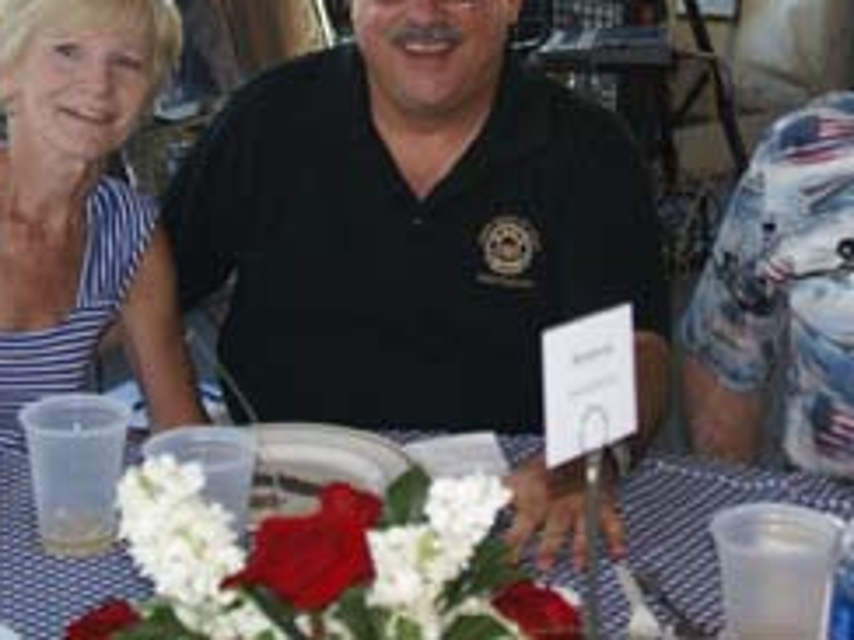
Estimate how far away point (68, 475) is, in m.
1.59
